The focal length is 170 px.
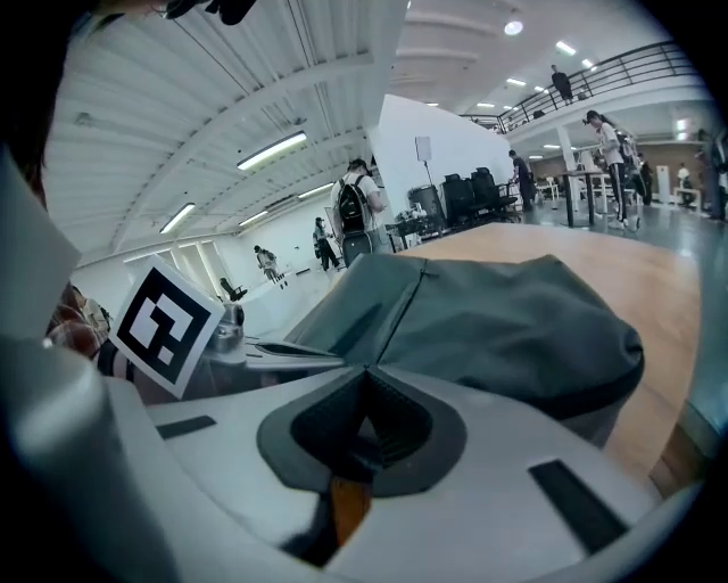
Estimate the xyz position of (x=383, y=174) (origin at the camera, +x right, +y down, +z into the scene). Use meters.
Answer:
(0.332, -2.099, 2.951)

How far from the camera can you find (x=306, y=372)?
0.463 ft

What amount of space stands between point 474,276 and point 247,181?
4.66 metres

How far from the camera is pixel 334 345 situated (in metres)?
0.23

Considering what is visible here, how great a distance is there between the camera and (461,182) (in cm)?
289.4

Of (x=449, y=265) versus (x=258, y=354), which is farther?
(x=449, y=265)

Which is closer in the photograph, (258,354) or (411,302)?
(258,354)

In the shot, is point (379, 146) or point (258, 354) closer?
point (258, 354)

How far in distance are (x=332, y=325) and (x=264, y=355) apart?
13.0cm

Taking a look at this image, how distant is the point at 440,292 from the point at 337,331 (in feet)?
0.56

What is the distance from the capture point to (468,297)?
23.0cm

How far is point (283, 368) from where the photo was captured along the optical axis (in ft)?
0.42

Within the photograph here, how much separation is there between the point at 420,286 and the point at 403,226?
1.65m

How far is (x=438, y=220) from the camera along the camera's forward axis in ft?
5.93

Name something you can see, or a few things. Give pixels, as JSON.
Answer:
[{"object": "bag", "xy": [488, 319]}]

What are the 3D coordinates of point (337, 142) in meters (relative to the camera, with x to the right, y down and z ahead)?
(-0.604, -2.930, 2.936)

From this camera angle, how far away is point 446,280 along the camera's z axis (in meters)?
0.27

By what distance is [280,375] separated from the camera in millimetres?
124
